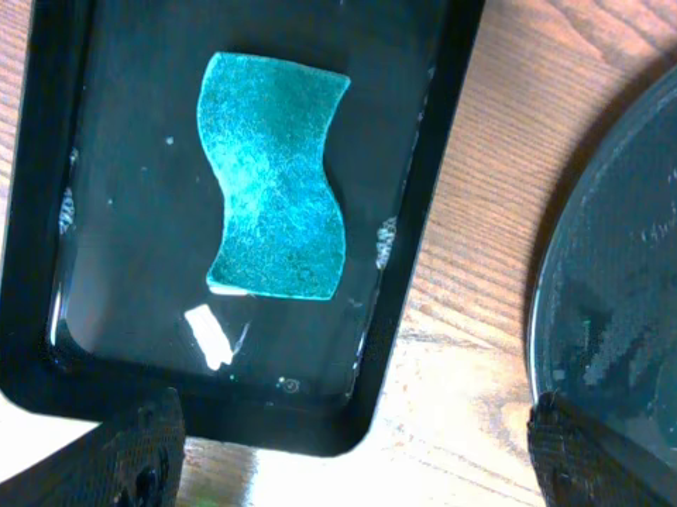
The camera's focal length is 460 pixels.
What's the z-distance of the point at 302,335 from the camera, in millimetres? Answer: 268
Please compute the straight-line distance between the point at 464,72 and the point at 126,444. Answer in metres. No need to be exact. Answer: 0.20
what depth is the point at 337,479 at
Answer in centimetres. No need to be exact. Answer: 29
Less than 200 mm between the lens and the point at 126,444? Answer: Yes
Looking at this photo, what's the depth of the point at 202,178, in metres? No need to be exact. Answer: 0.25
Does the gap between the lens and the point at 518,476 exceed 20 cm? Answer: Yes
